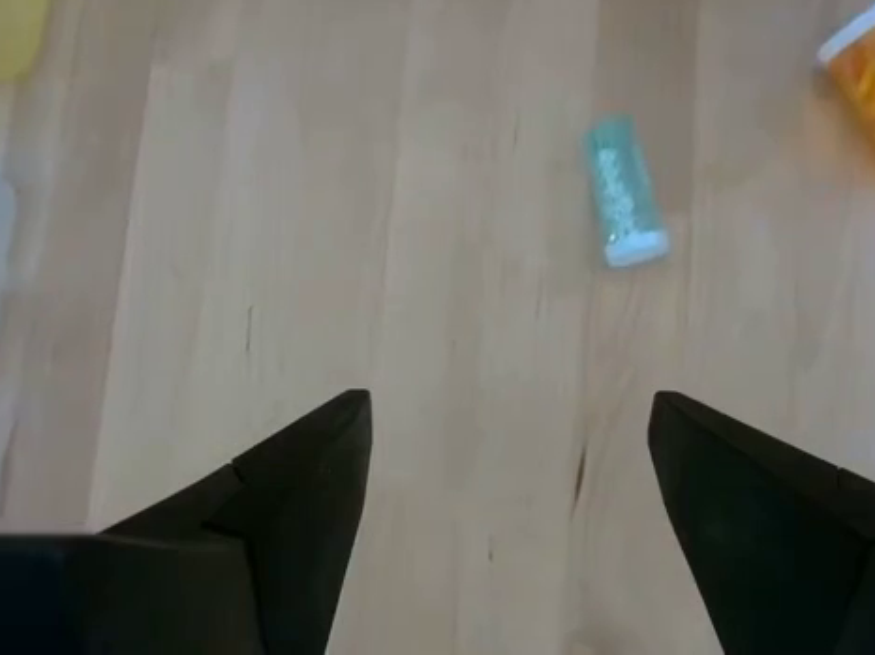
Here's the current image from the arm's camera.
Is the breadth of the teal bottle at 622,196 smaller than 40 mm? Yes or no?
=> yes
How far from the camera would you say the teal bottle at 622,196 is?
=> The depth is 27.0 cm.
